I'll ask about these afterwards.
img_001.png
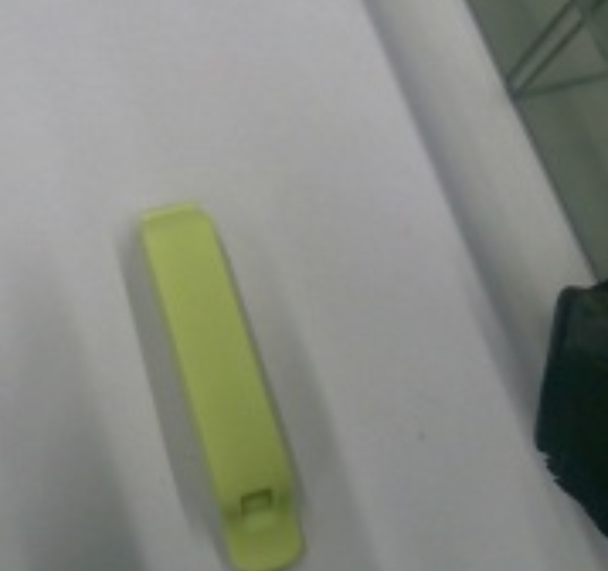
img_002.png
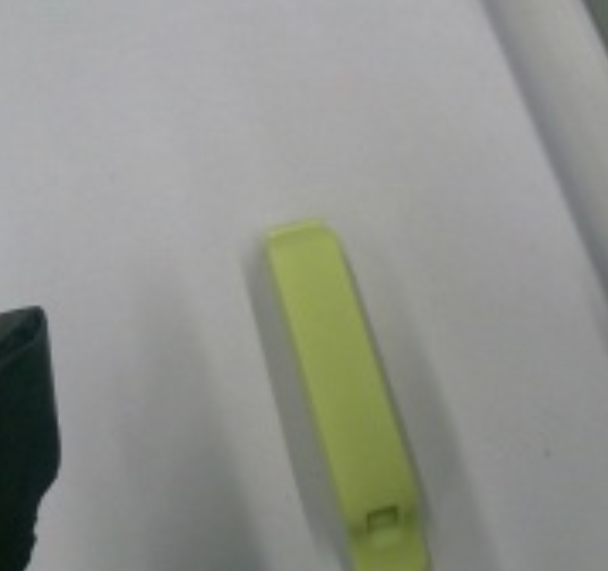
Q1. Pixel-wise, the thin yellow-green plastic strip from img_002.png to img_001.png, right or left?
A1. left

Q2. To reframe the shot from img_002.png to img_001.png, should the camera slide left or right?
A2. right

